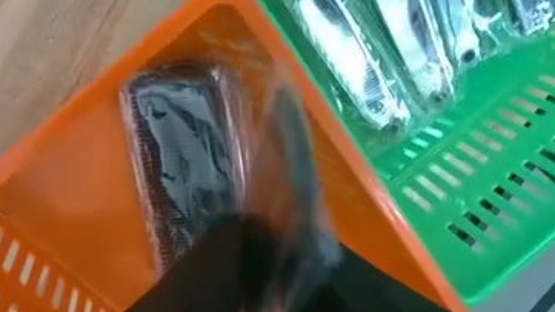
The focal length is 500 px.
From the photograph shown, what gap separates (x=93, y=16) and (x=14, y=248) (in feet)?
0.266

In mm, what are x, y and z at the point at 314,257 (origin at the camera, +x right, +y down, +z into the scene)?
(6, 16, 83)

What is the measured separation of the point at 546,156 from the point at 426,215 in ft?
0.152

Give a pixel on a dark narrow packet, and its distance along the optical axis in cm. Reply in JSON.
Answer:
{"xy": [183, 160], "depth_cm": 15.1}

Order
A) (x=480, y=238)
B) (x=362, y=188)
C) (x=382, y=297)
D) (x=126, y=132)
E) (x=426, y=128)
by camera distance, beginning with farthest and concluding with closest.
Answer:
(x=426, y=128)
(x=480, y=238)
(x=126, y=132)
(x=362, y=188)
(x=382, y=297)

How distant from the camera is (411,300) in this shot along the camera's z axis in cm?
7.0

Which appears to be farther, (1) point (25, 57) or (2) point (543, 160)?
(2) point (543, 160)

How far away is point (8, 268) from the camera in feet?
0.494

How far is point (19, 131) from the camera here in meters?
0.154

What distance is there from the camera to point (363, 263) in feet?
0.267

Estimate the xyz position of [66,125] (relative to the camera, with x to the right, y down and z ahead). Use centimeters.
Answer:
(-4.6, -0.7, 10.3)

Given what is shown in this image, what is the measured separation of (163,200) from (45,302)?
54 millimetres

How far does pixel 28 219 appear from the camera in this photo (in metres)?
0.163

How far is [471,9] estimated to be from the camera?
0.183 metres

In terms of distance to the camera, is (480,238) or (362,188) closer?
(362,188)

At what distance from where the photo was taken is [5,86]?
148mm

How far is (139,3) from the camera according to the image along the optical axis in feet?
0.506
